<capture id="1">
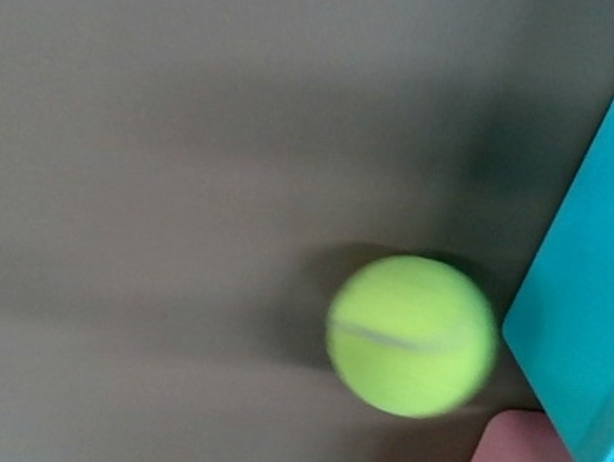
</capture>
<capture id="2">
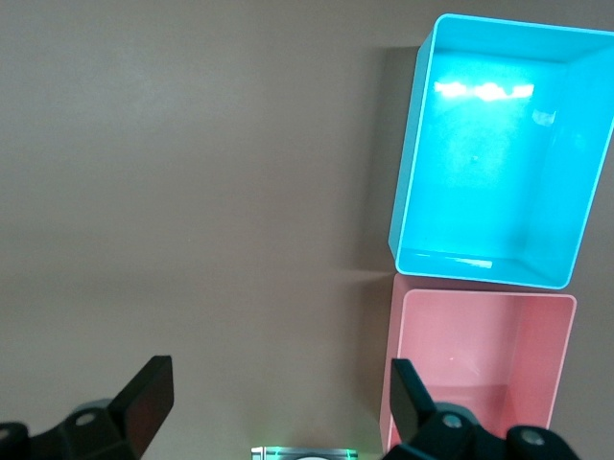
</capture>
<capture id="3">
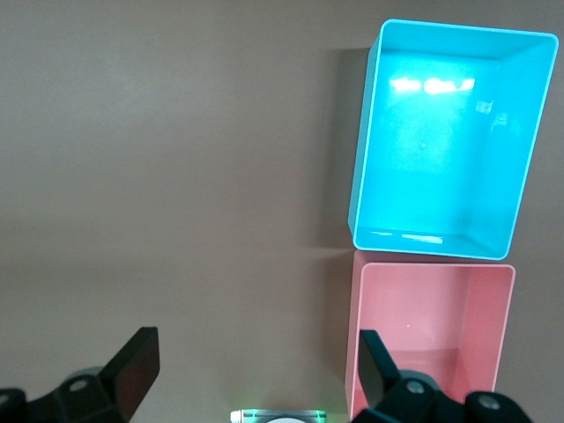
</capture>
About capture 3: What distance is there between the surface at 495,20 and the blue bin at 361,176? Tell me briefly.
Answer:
Somewhere around 33.2 centimetres.
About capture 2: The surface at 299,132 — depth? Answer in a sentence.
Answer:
The surface at 299,132 sits about 52.7 centimetres away.
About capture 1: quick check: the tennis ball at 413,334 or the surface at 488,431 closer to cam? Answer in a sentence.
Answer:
The tennis ball at 413,334 is nearer the lens.
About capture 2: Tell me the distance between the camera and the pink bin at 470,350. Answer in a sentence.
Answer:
The camera is 61.8 centimetres from the pink bin at 470,350.
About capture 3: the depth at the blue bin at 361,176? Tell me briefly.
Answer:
Roughly 46.8 centimetres from the viewpoint.
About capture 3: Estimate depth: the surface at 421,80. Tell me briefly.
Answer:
Maybe 53.6 centimetres.
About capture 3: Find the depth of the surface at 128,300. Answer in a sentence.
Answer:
It's roughly 61.8 centimetres from the lens.
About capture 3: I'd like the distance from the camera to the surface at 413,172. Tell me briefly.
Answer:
About 56.9 centimetres.
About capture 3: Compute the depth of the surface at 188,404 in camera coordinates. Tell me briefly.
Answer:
67.0 centimetres from the camera.
